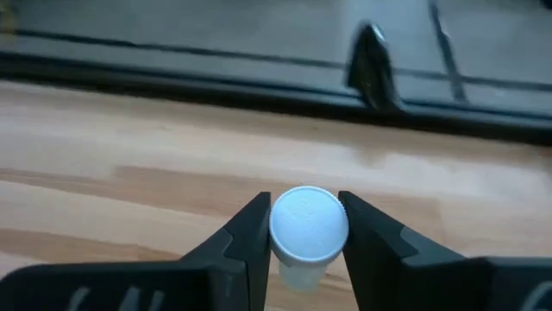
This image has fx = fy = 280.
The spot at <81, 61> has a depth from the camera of 24.8 cm.
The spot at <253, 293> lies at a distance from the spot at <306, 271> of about 3.0 cm.
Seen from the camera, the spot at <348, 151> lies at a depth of 20.6 cm.
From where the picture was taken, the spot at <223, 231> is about 7.2 cm away.
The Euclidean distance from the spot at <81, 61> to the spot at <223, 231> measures 26.3 cm.
